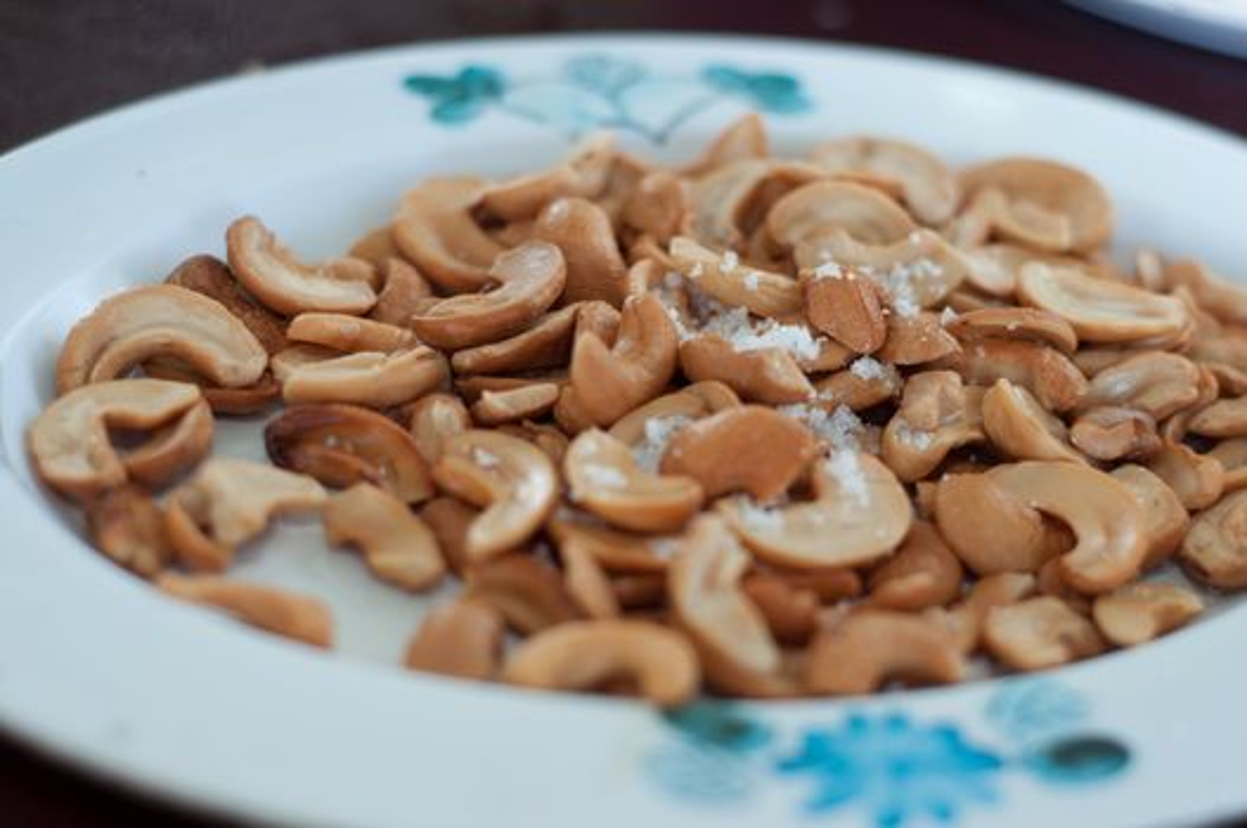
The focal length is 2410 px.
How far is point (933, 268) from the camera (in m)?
0.35
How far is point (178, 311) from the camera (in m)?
0.33
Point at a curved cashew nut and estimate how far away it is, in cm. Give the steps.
Position in the image: (159, 337)
Opposite edges: (65, 341), (256, 339)
Span in pixels = sqrt((256 - 65)^2 + (341 - 339)^2) = 191 px
Physical span ≈ 2.6 cm
Depth = focal length * physical span / span in pixels = 2410 * 2.6 / 191 = 32.8 cm
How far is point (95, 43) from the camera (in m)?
0.39
